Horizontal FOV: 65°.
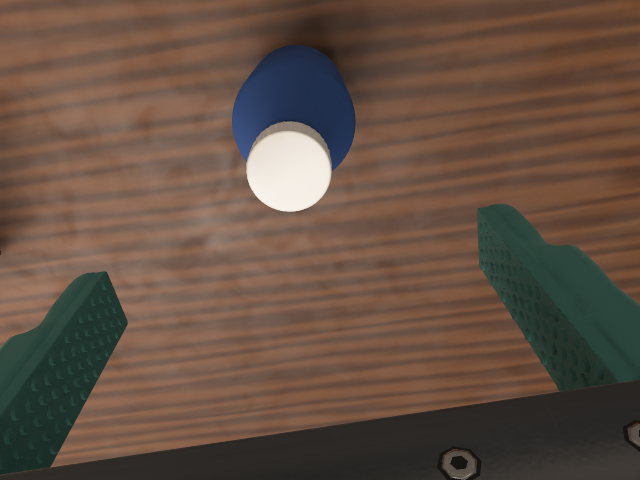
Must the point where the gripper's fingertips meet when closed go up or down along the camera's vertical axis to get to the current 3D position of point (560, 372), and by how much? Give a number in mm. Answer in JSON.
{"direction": "down", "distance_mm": 18}

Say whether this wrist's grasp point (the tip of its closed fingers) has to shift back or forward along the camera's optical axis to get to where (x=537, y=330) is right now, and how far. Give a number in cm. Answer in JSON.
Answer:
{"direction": "back", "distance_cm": 4.1}

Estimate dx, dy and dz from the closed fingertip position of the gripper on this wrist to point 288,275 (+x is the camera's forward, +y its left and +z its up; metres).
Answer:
(0.272, 0.019, -0.022)

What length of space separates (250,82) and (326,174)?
0.290ft

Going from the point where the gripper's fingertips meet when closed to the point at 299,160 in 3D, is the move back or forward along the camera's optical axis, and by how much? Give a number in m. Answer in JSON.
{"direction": "forward", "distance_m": 0.043}

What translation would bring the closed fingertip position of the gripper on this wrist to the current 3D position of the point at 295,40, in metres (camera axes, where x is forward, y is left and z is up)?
(0.192, 0.009, 0.146)

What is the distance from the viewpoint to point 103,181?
38.4cm

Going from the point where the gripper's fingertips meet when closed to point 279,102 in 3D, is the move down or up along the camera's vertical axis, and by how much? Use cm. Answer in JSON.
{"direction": "up", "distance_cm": 7.2}

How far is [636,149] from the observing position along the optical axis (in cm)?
38.3

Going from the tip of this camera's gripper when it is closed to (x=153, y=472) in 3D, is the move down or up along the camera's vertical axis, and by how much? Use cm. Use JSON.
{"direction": "down", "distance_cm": 2.1}

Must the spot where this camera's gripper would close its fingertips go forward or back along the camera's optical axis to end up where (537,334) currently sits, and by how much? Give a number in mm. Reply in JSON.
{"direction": "back", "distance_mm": 40}

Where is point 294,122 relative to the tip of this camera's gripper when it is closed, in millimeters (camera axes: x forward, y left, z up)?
(52, 3, 56)

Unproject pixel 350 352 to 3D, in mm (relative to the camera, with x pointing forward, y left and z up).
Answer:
(461, -28, -104)

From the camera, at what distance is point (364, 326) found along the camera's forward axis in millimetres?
449

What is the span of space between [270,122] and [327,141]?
0.028m

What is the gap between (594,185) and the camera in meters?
0.395

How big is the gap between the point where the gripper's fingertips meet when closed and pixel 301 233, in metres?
0.256

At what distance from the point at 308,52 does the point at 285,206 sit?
14.0cm

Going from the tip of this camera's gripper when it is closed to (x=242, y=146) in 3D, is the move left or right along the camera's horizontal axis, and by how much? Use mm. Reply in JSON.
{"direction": "left", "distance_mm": 32}

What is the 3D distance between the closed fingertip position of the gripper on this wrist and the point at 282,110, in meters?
0.100
